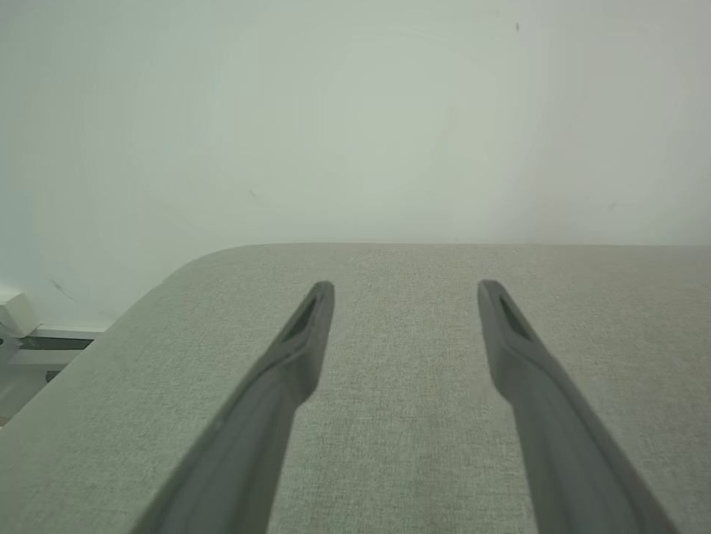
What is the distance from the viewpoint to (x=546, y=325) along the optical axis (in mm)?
277

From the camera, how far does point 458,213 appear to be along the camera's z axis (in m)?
0.590

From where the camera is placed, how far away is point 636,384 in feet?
0.713

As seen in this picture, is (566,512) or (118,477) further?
(118,477)

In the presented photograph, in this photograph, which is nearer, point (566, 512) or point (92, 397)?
point (566, 512)

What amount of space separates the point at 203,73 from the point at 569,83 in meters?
0.532

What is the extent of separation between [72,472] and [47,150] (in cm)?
65.1

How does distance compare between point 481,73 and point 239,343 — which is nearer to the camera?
point 239,343

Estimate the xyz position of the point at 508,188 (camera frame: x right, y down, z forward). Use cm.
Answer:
(24.6, -12.8, 55.7)

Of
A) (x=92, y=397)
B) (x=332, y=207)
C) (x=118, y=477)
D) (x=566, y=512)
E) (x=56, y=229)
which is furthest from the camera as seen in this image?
(x=56, y=229)

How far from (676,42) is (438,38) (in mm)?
324

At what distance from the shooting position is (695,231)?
0.529 m

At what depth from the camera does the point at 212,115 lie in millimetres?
590

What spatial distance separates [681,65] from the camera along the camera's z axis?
0.440m

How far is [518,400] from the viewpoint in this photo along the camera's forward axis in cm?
7.9

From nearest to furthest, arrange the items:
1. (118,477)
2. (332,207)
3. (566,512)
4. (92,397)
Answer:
(566,512) → (118,477) → (92,397) → (332,207)

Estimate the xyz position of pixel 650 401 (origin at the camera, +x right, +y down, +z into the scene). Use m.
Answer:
(0.192, 0.088, 0.205)

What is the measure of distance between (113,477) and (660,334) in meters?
0.396

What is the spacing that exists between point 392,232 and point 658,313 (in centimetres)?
41.4

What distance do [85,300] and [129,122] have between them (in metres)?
0.421

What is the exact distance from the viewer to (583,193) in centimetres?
53.9

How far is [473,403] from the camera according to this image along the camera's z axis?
22.5 centimetres

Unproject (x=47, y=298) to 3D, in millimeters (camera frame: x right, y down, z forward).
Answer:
(-666, 69, 835)
